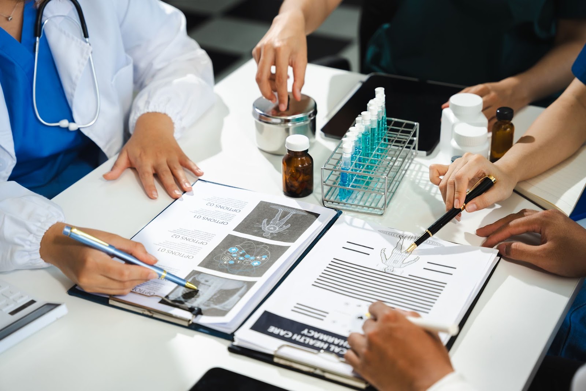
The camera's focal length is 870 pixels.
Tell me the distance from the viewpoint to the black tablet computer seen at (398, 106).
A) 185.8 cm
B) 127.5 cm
B

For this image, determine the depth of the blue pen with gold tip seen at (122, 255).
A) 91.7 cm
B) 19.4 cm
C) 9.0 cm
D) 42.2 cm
A

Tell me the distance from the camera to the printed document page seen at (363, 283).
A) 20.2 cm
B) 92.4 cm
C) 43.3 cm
B

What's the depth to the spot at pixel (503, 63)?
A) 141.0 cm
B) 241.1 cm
A

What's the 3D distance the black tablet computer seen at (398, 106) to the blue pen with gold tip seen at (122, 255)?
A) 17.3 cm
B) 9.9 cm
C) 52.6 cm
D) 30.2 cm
C

